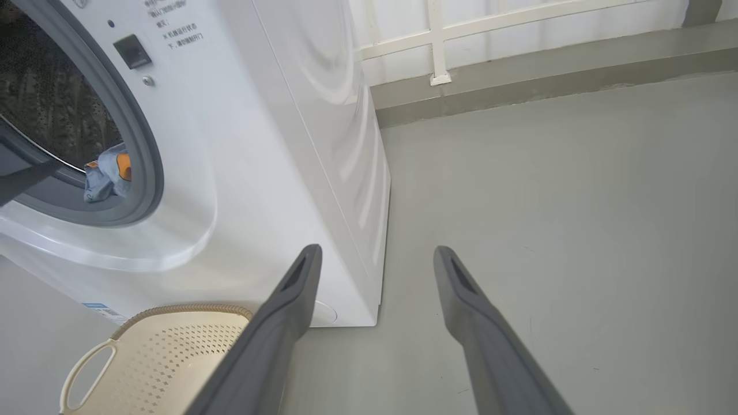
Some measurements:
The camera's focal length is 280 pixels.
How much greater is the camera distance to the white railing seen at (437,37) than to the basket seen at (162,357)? 376 mm
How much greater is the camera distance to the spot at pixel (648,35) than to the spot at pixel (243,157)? 585 mm
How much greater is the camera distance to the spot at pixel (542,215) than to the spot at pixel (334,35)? 139 mm
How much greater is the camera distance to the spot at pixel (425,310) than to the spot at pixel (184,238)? 98 mm
